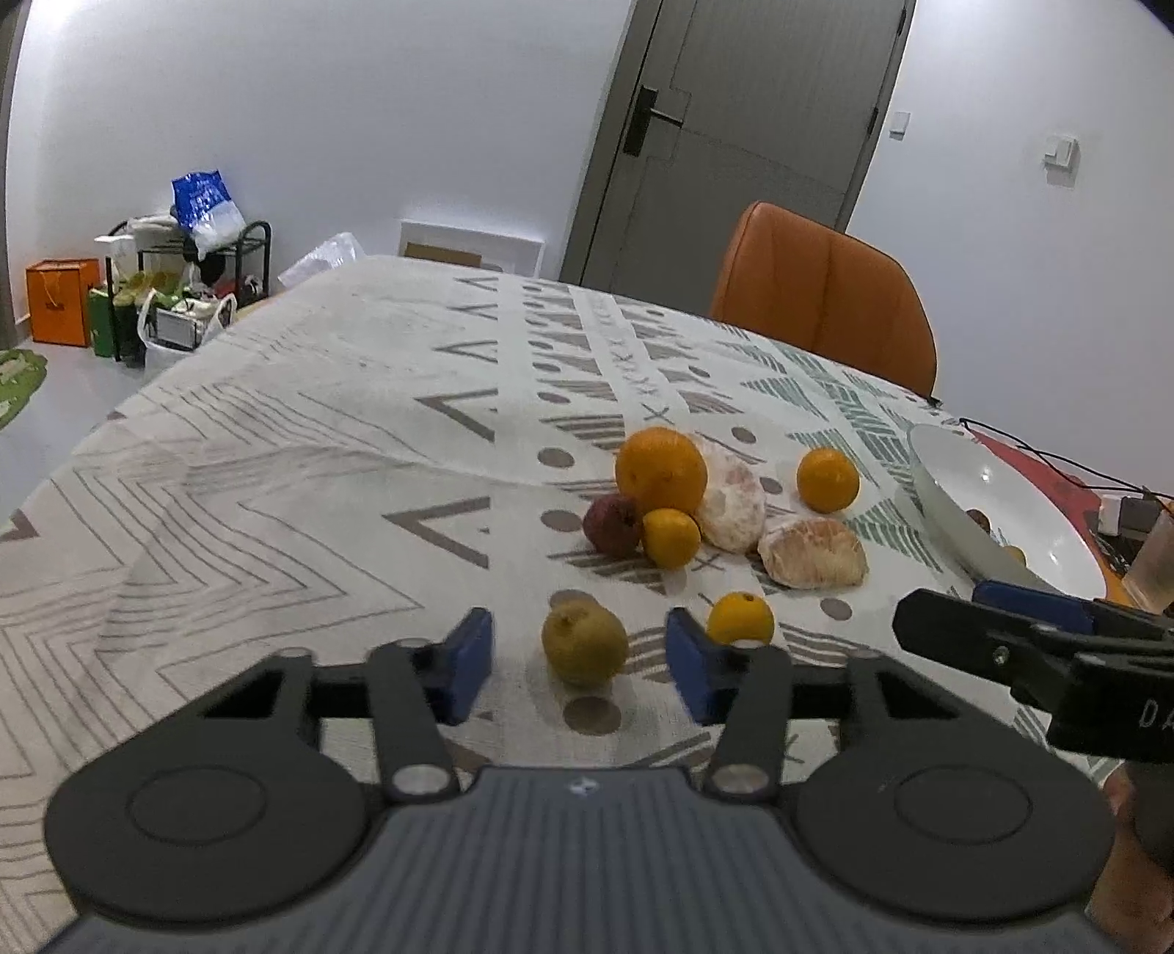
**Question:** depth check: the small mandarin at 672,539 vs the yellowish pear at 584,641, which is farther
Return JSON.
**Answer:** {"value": "small mandarin"}

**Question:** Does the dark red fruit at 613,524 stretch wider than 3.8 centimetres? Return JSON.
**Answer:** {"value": false}

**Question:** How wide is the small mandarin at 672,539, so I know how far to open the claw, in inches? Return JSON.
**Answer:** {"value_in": 1.0}

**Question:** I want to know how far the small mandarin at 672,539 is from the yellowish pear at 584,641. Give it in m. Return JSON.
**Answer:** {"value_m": 0.083}

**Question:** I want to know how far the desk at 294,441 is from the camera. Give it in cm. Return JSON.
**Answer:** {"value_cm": 22.6}

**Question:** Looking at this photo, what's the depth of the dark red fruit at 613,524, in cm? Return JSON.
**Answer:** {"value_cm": 21.7}

